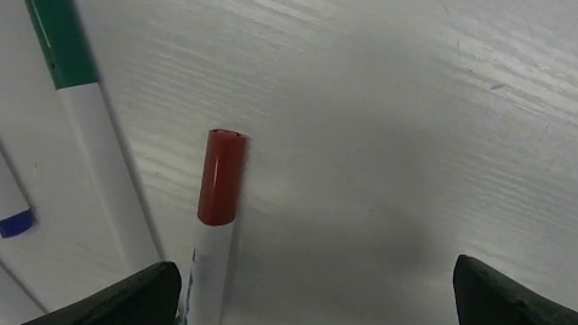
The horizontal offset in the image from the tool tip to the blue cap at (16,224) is 0.104 meters to the left.
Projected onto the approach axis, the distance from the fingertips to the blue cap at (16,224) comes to 0.021 meters.
